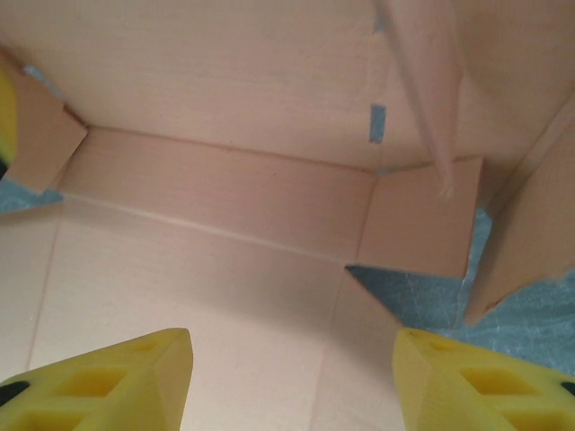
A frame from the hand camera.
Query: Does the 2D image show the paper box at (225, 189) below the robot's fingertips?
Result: no
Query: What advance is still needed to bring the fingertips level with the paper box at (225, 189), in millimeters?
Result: 76 mm
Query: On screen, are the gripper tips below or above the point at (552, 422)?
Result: above
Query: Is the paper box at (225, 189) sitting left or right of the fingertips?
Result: left
